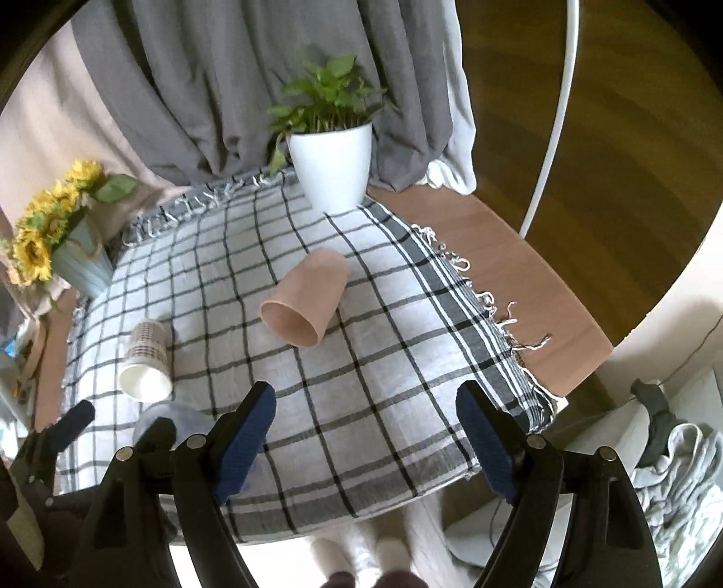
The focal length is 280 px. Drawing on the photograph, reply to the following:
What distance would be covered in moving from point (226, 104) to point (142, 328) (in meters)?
0.394

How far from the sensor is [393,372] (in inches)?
11.34

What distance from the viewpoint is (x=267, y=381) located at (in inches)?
11.31

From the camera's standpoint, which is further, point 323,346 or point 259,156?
point 259,156

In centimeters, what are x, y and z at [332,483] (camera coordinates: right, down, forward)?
(-3.0, 16.0, 22.2)

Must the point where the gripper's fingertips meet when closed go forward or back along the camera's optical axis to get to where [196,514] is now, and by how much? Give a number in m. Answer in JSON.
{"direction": "back", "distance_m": 0.085}

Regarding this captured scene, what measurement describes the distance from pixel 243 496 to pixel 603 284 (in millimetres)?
515

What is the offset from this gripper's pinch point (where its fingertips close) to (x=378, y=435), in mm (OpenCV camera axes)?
(12, 83, 120)

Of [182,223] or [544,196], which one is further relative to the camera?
[182,223]

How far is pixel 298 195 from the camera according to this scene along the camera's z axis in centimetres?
51.2

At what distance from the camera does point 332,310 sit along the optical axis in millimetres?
301

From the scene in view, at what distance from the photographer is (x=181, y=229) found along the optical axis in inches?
18.99

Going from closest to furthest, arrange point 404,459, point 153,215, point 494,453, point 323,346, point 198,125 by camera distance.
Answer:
point 494,453
point 404,459
point 323,346
point 198,125
point 153,215

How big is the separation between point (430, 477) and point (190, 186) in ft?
2.250

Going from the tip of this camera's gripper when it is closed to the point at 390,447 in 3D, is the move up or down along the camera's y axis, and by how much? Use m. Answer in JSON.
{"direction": "down", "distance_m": 0.093}

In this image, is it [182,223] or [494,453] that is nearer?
[494,453]

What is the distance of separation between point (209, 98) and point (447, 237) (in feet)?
1.700

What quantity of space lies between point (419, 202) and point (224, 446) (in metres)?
0.506

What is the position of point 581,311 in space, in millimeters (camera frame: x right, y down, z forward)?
(329, 1, 328)

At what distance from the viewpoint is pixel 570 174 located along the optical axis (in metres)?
0.276

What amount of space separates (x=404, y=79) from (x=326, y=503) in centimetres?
56.8

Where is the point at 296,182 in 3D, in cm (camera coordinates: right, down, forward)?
(-14.6, -27.6, 53.8)

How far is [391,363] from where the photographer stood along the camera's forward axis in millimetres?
295

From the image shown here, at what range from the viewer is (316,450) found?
24.1 cm

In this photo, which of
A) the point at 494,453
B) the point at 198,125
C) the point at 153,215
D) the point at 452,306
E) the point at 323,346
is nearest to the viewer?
the point at 494,453

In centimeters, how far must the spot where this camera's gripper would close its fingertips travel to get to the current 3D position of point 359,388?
15.7

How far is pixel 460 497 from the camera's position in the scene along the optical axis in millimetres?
699
